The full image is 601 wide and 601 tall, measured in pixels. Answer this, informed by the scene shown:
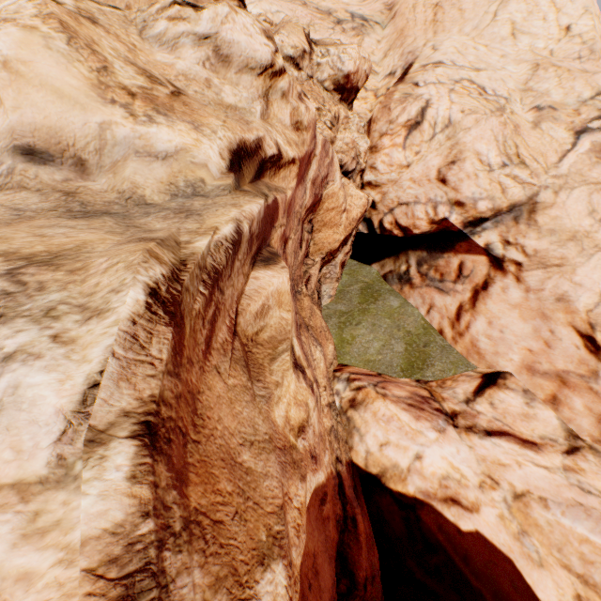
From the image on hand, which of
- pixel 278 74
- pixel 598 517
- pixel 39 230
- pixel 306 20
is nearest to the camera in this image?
pixel 39 230

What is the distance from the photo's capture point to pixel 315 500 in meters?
4.81

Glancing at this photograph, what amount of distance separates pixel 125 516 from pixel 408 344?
13.4 metres

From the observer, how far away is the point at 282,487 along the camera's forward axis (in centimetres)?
320

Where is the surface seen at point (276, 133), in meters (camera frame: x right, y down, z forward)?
(-0.50, -3.48, 6.27)

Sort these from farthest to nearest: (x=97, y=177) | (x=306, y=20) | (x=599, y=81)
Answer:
(x=306, y=20)
(x=599, y=81)
(x=97, y=177)

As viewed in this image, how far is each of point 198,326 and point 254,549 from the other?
181 centimetres

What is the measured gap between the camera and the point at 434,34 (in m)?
17.0

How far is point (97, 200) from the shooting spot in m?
3.71

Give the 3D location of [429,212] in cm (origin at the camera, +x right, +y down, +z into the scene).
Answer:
(562, -382, 1308)

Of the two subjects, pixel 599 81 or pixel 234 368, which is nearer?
pixel 234 368

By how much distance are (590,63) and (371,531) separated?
21.3 m

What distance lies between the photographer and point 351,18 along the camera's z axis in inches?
832

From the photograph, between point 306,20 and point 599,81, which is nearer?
point 599,81

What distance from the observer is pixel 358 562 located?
17.8 feet

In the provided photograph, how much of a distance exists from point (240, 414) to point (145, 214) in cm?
251

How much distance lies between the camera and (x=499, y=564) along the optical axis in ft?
24.1

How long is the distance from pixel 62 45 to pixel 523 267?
13.5m

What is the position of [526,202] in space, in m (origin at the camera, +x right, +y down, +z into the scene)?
(8.29, -3.60, 11.03)

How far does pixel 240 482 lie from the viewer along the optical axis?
2676 millimetres

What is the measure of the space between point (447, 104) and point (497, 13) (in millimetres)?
8007

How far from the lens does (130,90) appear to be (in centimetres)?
416

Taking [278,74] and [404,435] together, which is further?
[404,435]
